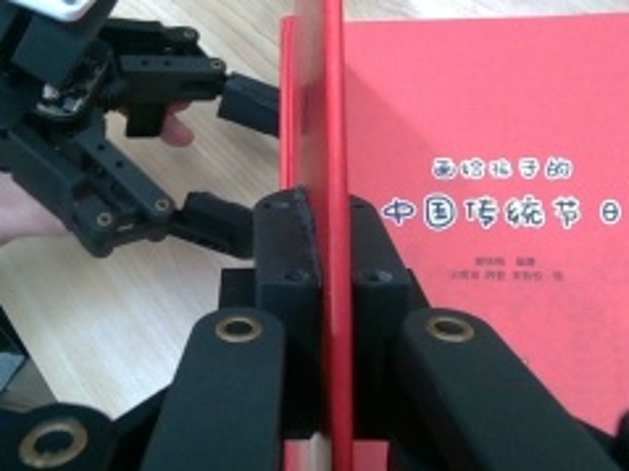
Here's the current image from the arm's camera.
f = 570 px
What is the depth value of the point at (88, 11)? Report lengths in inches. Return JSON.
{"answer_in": 7.5}

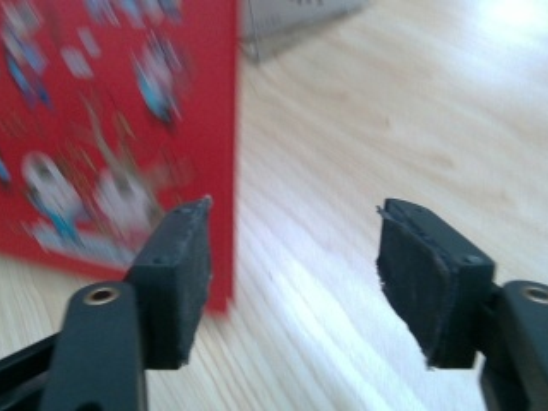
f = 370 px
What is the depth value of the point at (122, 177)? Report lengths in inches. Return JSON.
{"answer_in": 6.6}

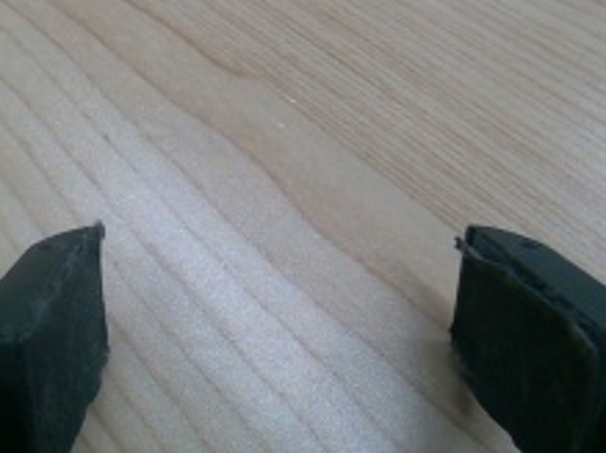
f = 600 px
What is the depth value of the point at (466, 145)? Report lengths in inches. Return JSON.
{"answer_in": 5.3}

